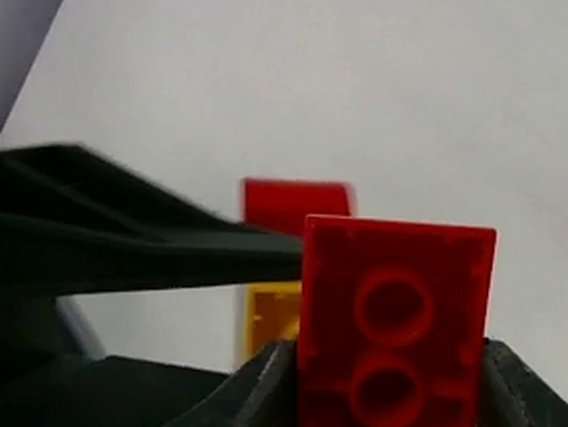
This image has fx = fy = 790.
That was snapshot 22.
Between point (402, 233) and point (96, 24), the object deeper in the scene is point (96, 24).
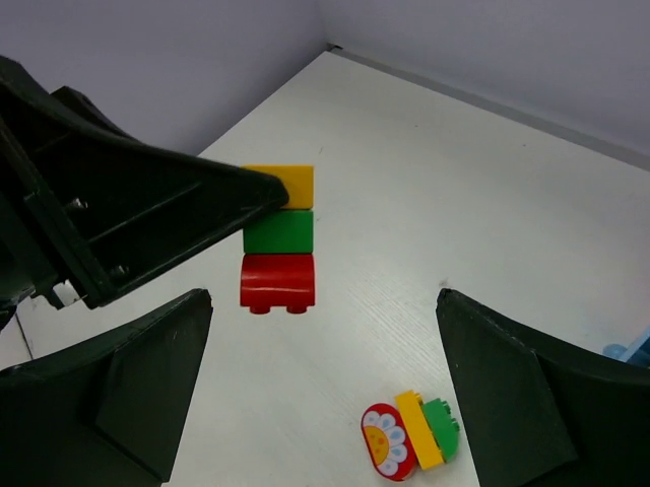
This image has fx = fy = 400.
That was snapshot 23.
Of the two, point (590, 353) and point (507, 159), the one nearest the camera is point (590, 353).
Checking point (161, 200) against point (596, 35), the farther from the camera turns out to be point (596, 35).
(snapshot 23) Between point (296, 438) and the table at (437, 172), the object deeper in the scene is the table at (437, 172).
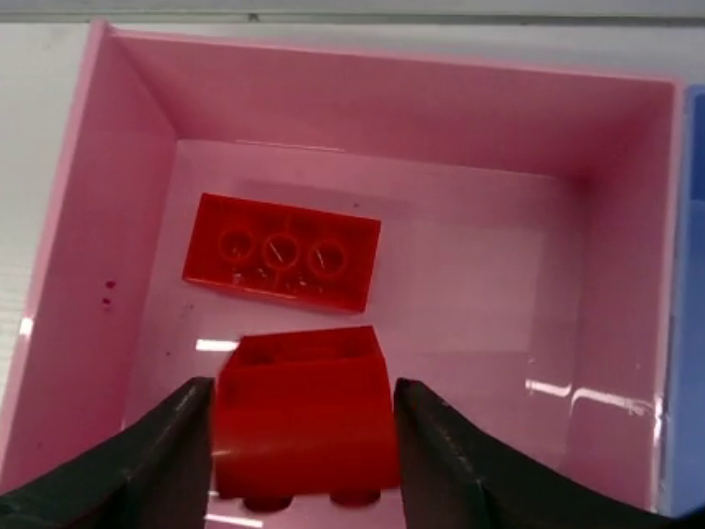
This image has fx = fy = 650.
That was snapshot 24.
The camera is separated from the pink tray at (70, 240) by 7.1in.
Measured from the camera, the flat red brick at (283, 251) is 8.7in away.
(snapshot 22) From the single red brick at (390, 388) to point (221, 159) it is 15.2in.
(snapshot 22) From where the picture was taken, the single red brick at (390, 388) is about 5.3in away.
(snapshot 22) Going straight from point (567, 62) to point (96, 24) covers 15.7in.
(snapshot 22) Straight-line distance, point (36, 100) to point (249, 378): 23.8in.
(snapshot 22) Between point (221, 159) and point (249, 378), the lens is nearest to point (249, 378).
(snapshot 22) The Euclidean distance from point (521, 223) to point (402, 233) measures 9.7in.
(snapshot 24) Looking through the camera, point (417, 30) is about 10.6in away.
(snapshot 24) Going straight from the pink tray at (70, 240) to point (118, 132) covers 1.6in.
